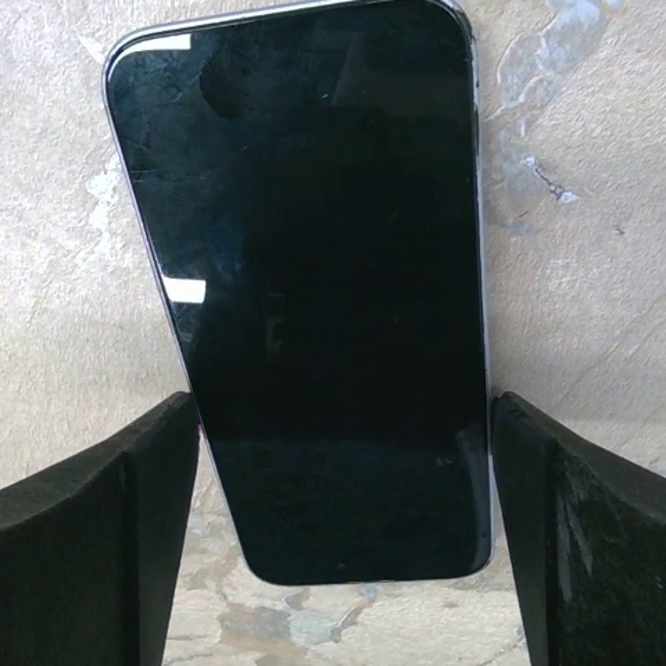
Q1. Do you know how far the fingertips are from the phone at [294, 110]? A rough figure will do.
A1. 7 cm

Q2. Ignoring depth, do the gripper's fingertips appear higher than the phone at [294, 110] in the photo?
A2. no

